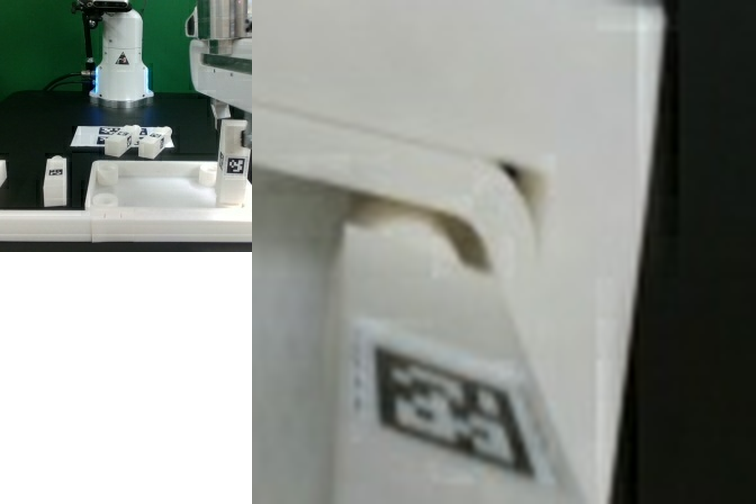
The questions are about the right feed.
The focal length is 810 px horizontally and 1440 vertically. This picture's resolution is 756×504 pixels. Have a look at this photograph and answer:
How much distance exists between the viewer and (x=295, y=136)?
15.6 centimetres

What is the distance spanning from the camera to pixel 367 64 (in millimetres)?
157

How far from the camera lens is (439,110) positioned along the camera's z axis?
16.0 centimetres

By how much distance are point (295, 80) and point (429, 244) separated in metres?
0.033

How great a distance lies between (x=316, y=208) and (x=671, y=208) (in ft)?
0.276

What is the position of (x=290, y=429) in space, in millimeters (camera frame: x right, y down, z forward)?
(-50, 24, 187)

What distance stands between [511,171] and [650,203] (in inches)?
1.86

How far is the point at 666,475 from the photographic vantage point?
208 millimetres

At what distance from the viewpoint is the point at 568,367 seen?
0.561ft

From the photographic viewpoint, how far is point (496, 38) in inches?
6.33

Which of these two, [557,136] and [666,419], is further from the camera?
[666,419]

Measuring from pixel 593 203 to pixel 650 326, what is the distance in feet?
0.139

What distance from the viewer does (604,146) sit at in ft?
0.548

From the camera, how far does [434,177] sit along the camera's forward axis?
6.36 inches

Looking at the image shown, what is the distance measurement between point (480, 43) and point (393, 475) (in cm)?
7.8

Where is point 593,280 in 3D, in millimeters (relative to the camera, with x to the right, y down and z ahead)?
(18, 3, 169)

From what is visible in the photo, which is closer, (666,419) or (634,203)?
(634,203)

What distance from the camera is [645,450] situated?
0.206m

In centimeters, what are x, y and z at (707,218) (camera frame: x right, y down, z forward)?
(4.8, -0.4, 20.3)

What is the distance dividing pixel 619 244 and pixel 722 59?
4.7 cm
